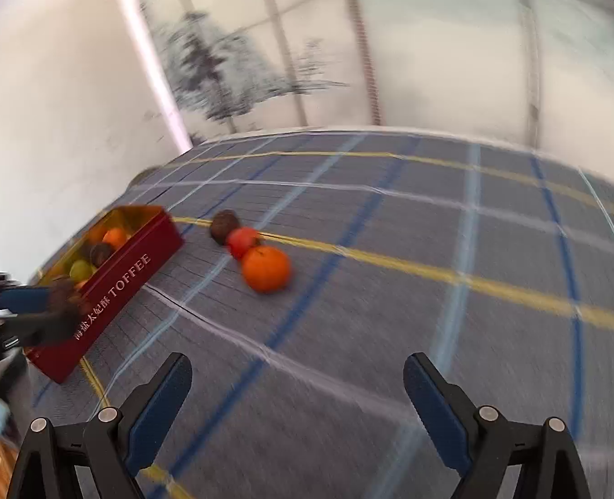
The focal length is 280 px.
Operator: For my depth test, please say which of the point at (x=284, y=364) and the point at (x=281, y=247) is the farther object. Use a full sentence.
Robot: Looking at the point at (x=284, y=364) and the point at (x=281, y=247), the one further back is the point at (x=281, y=247).
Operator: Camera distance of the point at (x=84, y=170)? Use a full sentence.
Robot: The photo places the point at (x=84, y=170) at a depth of 1260 mm.
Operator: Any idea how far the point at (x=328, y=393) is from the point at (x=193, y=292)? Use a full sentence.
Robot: As the crow flies, the point at (x=328, y=393) to the point at (x=193, y=292) is 155 mm.
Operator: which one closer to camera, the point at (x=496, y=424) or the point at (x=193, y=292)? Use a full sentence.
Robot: In this photo, of the point at (x=496, y=424) and the point at (x=193, y=292), the one closer to the camera is the point at (x=496, y=424).
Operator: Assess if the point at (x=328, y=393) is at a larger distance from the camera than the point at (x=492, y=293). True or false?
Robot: False
